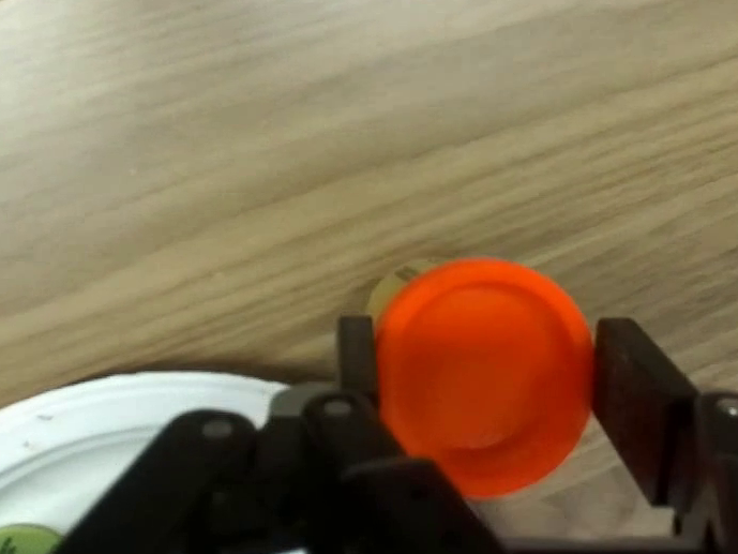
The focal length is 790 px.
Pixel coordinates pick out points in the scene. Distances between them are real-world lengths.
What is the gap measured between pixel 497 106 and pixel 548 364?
92mm

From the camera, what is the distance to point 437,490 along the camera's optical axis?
0.098 m

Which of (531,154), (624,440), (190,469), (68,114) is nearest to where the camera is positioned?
(190,469)

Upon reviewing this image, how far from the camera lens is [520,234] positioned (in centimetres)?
24.2

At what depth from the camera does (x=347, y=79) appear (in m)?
0.224

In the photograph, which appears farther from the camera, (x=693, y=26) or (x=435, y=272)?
(x=693, y=26)

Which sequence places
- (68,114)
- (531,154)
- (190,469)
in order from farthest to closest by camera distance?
1. (531,154)
2. (68,114)
3. (190,469)

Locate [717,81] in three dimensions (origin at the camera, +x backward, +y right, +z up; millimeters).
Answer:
(-239, 105, 59)

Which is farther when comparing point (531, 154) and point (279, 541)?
point (531, 154)

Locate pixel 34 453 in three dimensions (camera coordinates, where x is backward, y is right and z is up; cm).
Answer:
(-21.4, -9.2, -4.9)

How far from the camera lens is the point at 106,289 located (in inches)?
9.02

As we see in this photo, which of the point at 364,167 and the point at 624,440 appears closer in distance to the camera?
the point at 624,440

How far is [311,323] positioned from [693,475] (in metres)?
0.140

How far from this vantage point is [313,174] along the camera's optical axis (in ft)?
0.752

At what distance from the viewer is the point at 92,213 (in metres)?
0.223

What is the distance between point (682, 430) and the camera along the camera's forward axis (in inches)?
5.12

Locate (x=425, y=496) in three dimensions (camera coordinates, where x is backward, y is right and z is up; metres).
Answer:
(-0.096, 0.007, -0.027)

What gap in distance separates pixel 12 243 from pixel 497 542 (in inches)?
7.14

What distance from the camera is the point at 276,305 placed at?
0.777ft

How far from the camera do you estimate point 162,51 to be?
0.708 ft

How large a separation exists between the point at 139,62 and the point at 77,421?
10.1 centimetres

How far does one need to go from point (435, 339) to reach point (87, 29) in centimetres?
13.0

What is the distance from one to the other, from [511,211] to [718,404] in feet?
0.394
